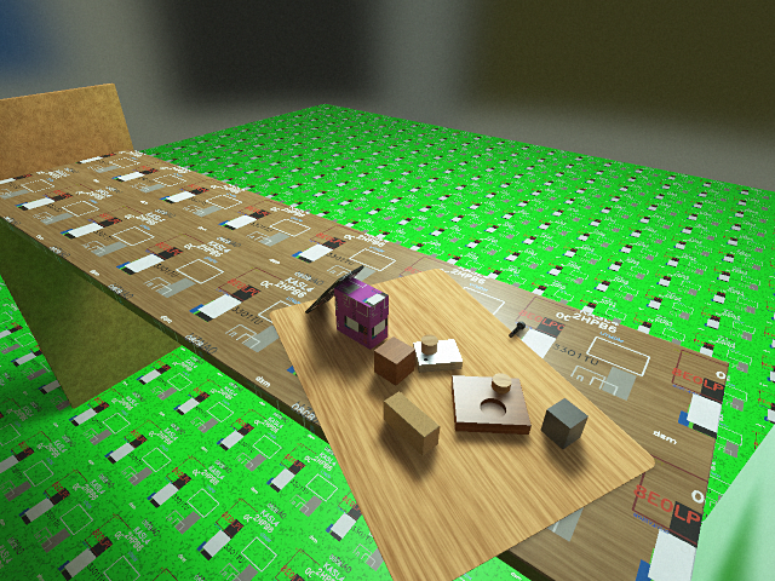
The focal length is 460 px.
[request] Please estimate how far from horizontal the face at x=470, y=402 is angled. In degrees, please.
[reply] 0
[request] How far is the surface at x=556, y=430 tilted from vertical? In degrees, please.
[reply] 0
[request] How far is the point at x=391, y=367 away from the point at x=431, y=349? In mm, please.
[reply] 83
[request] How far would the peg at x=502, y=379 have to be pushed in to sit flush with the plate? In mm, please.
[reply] 15
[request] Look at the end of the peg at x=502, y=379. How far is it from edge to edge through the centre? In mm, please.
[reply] 29
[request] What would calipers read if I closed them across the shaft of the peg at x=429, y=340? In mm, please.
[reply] 29
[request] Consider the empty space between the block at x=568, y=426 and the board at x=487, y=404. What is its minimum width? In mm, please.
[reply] 18
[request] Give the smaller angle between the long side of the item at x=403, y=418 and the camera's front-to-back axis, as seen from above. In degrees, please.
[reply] 41
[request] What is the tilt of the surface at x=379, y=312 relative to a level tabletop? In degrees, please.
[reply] 90
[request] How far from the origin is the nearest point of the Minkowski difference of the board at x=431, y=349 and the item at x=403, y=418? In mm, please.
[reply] 87
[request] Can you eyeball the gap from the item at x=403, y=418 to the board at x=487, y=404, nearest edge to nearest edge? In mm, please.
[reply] 36
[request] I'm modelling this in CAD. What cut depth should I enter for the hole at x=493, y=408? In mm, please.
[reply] 9
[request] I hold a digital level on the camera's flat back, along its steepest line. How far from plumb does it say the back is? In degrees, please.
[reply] 34
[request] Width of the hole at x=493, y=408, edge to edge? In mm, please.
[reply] 39
